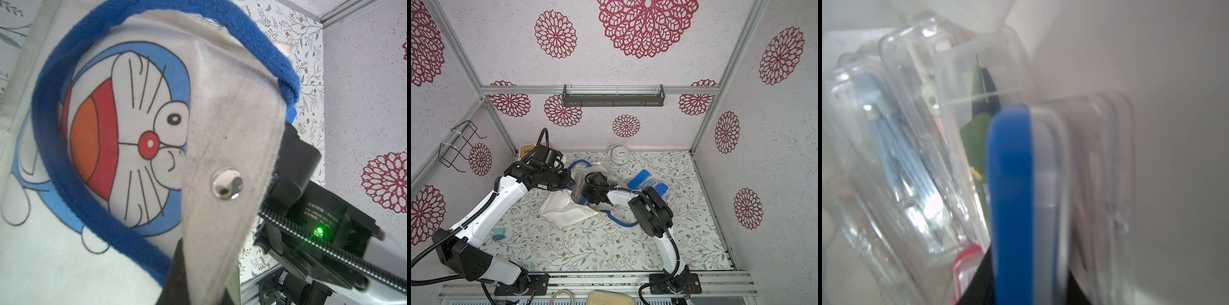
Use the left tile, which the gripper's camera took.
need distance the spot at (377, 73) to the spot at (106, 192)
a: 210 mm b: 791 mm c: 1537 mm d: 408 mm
b

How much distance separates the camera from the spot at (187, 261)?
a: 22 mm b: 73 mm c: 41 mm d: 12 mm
b

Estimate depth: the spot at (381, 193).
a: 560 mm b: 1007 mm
a

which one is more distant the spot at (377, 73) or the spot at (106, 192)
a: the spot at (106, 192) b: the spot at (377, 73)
b

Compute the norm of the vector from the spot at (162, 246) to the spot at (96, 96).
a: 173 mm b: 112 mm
b

